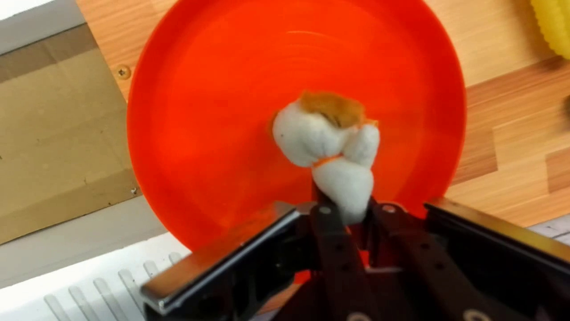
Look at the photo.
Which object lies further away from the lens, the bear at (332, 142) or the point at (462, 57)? point at (462, 57)
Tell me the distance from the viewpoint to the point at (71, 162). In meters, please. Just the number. 0.303
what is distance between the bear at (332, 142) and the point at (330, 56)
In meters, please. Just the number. 0.066
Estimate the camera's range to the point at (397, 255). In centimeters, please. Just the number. 10.2
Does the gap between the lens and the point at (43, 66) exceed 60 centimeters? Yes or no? no
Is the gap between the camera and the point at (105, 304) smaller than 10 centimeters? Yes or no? no
